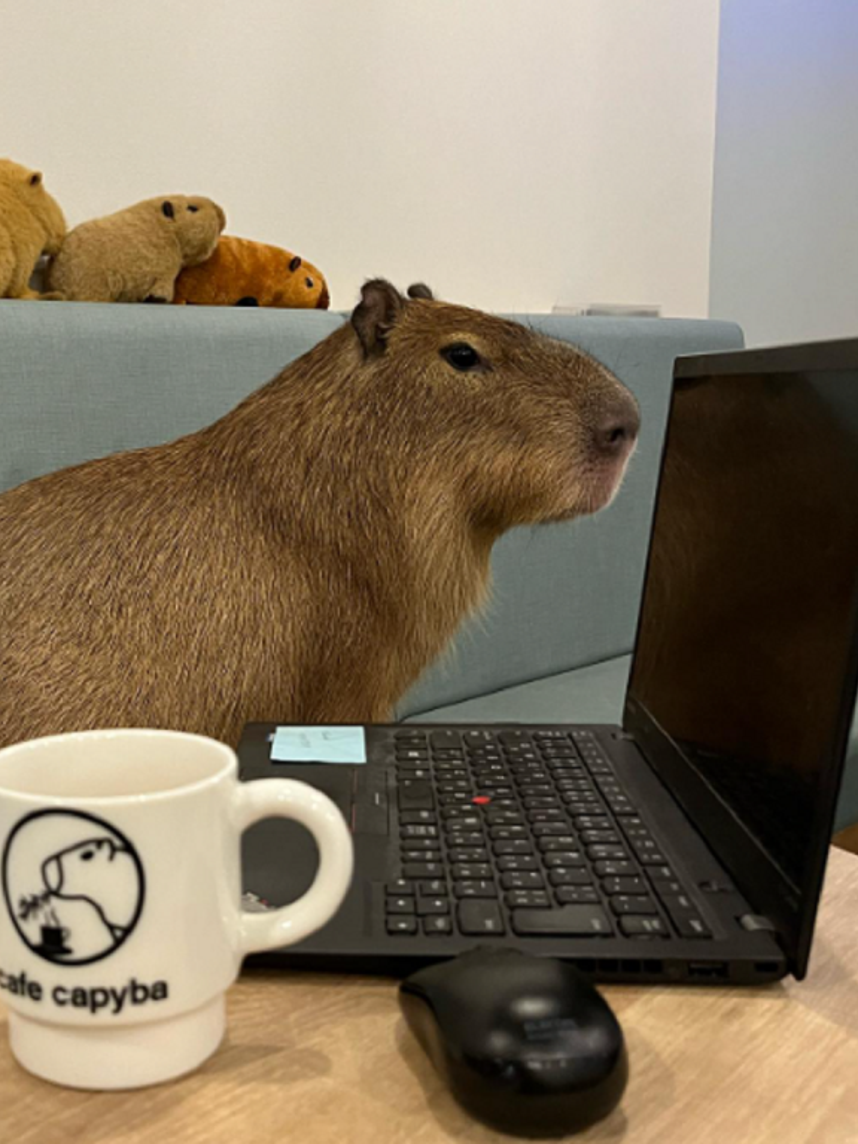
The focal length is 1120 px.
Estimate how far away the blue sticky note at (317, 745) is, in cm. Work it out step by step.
Edge pixels: (270, 745), (366, 745)
Real size ~ 6.7 cm
Size in the image = 366 - 270 = 96 px
Depth = focal length * real size / size in the image = 1120 * 6.7 / 96 = 78.2 cm
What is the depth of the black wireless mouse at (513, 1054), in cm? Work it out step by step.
Edge pixels: (414, 1036), (623, 1036)
Real size ~ 7.4 cm
Size in the image = 623 - 414 = 209 px
Depth = focal length * real size / size in the image = 1120 * 7.4 / 209 = 39.7 cm
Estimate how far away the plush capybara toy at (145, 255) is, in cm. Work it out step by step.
Edge pixels: (56, 252), (215, 249)
Real size ~ 20.8 cm
Size in the image = sqrt((215 - 56)**2 + (252 - 249)**2) = 159 px
Depth = focal length * real size / size in the image = 1120 * 20.8 / 159 = 146.5 cm
